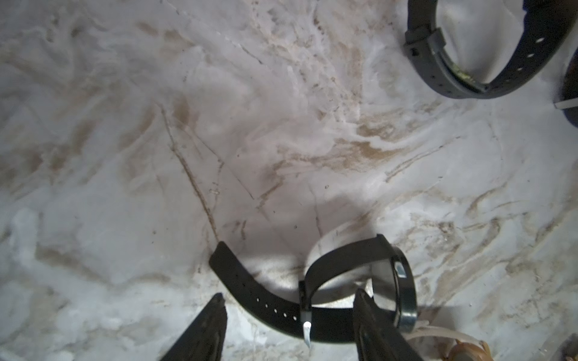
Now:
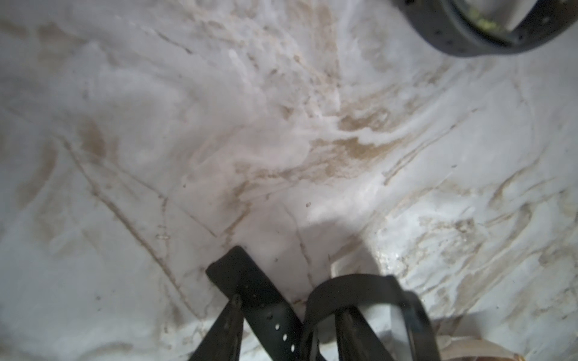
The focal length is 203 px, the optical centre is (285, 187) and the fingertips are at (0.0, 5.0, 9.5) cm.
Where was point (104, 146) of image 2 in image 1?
[188, 116]
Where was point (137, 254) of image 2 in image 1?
[192, 202]
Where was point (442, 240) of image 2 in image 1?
[427, 235]
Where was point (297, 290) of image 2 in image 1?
[308, 256]
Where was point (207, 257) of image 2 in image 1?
[244, 214]
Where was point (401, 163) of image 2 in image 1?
[400, 167]
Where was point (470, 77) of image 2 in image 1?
[456, 112]
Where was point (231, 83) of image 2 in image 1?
[285, 88]
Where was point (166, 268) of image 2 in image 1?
[211, 217]
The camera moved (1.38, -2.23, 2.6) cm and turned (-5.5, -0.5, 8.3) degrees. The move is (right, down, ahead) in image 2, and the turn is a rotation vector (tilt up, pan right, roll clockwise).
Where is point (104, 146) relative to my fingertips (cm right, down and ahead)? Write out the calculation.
In image 1: (188, 116)
Lens distortion: small
With the camera's turn undone = (188, 116) rotated by (5.5, 0.5, -8.3) degrees = (176, 109)
Shift in x = 176 - 104 = 72 px
Pixels from centre = 176 - 285 = -109 px
Depth = (focal length * move right - pixels from centre * move ahead) / shift = (203 * 1.38 - (-109) * 2.6) / 72 = (280.14 - (-283.4)) / 72 = 563.54 / 72 = 7.8 cm
Right of the camera = (x - centre x) * depth / focal length = (104 - 285) * 7.8 / 203 = -7.0 cm
Down from the camera = (y - centre y) * depth / focal length = (146 - 187) * 7.8 / 203 = -1.6 cm
Offset = (right, down, depth) - fingertips = (-7.0, -1.6, 7.8) - (0.0, 5.0, 9.5) = (-7.0, -6.6, -1.7) cm
Is that point where the fingertips would close? no
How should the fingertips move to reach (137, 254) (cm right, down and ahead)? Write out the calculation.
In image 1: (192, 202)
Lens distortion: small
With the camera's turn undone = (192, 202) rotated by (5.5, 0.5, -8.3) degrees = (196, 196)
Shift in x = 196 - 137 = 59 px
Pixels from centre = 196 - 285 = -89 px
Depth = (focal length * move right - pixels from centre * move ahead) / shift = (203 * 1.38 - (-89) * 2.6) / 59 = (280.14 - (-231.4)) / 59 = 511.54 / 59 = 8.7 cm
Right of the camera: about -6.3 cm
Down from the camera: about 2.7 cm
Offset = (right, down, depth) - fingertips = (-6.3, 2.7, 8.7) - (0.0, 5.0, 9.5) = (-6.3, -2.3, -0.8) cm
Is that point where the fingertips would close? no
